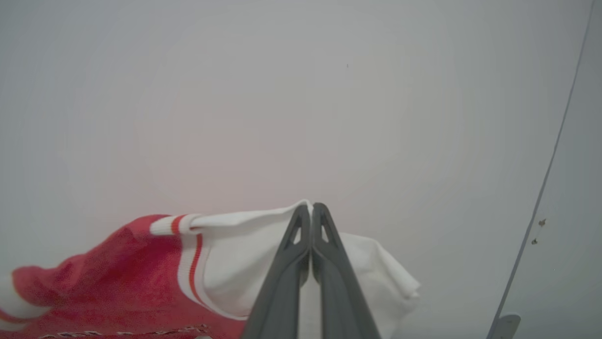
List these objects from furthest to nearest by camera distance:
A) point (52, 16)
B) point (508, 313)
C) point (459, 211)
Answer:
point (508, 313), point (459, 211), point (52, 16)

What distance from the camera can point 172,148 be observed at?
27.8 cm

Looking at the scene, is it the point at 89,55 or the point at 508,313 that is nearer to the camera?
the point at 89,55

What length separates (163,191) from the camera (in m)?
0.30

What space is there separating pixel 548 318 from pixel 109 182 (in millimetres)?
753

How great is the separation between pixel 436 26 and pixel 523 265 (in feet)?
1.31

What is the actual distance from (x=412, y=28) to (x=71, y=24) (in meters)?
0.32

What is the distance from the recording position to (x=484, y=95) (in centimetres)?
24.8

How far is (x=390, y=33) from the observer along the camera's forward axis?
22.9cm

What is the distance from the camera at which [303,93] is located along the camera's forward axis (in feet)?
0.80

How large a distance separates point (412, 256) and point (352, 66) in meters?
0.26

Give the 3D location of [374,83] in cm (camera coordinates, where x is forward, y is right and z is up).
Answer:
(24.2, 7.3, 8.6)

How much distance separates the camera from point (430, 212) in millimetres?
298

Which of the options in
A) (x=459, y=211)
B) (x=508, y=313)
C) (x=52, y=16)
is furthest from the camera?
(x=508, y=313)

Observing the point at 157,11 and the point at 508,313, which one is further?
the point at 508,313

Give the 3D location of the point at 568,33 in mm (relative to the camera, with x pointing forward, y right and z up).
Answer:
(225, 271, 138)

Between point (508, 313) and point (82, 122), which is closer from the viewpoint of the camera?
point (82, 122)

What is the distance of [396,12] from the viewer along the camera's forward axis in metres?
0.23

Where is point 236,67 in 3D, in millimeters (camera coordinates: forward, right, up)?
(234, -62, 99)

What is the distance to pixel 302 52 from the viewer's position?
232 millimetres

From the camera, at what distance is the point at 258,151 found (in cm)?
27.7

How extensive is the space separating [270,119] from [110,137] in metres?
0.18

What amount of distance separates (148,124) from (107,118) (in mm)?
43
